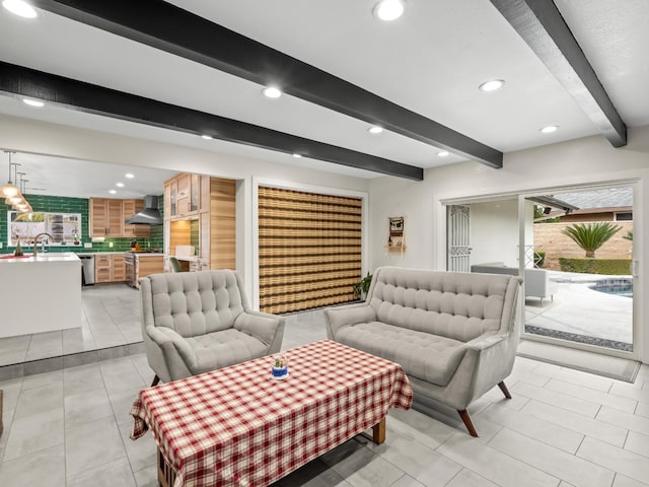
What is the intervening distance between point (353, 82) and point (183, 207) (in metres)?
4.24

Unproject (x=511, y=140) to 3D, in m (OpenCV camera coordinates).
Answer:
(2.20, -1.21, 3.82)

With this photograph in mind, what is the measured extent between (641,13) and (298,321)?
481 cm

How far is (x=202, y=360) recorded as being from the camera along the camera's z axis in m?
2.42

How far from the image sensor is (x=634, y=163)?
3.42 metres

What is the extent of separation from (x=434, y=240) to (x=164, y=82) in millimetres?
4167

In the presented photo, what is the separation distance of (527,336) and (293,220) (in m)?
3.72

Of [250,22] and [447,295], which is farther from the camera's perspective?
[447,295]

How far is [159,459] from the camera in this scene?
170 cm

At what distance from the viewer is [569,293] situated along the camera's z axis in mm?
5723

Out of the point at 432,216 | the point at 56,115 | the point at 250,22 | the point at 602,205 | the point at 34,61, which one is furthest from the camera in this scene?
the point at 432,216

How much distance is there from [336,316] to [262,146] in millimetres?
1939

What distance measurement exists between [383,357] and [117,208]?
30.0 feet

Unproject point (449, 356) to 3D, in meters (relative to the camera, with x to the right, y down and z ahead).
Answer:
(0.86, 0.78, 2.24)

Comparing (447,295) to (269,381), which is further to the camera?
(447,295)

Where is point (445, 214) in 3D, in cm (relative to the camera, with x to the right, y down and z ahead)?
(192, -46, 514)

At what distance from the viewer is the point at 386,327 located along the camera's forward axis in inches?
127

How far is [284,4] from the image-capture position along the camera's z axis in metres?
1.63

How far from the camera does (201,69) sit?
2266mm

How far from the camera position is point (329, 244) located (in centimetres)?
588

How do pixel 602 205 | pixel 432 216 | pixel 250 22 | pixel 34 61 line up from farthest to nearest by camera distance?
pixel 432 216
pixel 602 205
pixel 34 61
pixel 250 22

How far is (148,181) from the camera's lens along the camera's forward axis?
648 cm

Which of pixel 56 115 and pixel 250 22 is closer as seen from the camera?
pixel 250 22
